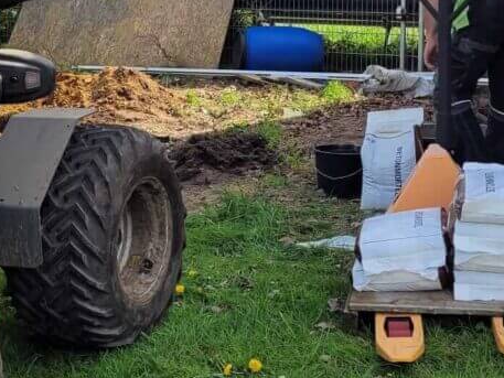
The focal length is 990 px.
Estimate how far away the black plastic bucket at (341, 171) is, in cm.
616.8
